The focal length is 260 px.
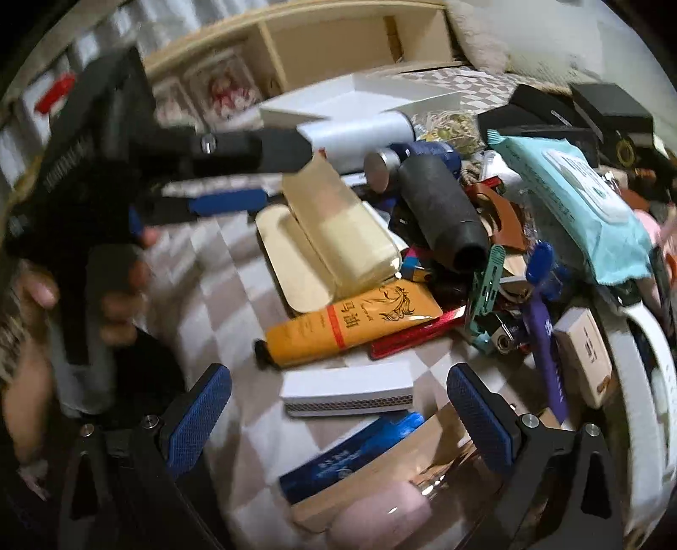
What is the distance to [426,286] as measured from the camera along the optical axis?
15.4cm

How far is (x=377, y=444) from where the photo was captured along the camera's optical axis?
0.111m

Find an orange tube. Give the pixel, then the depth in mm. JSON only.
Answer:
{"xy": [351, 325], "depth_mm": 142}

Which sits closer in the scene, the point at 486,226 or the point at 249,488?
the point at 249,488

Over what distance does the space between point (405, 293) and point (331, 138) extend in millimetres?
171

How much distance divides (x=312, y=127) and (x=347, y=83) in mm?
449

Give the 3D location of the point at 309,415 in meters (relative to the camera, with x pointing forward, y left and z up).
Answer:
(0.128, 0.017, -0.067)

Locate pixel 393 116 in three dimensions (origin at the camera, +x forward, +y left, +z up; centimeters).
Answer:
(22.9, -5.5, 18.5)

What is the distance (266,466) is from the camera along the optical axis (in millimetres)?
117

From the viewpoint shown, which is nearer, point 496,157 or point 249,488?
point 249,488

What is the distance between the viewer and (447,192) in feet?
0.456

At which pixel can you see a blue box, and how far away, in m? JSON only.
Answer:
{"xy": [351, 457], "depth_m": 0.108}

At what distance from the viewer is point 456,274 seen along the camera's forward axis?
0.143 metres

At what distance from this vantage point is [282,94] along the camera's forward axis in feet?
1.635

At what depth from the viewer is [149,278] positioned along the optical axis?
110 mm

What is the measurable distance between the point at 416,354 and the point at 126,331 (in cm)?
16.9

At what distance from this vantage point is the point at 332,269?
0.170m

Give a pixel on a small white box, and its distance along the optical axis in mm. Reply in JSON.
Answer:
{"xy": [347, 391], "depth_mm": 117}

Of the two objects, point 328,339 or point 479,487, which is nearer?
point 479,487

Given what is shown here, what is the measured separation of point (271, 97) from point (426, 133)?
1.616 feet
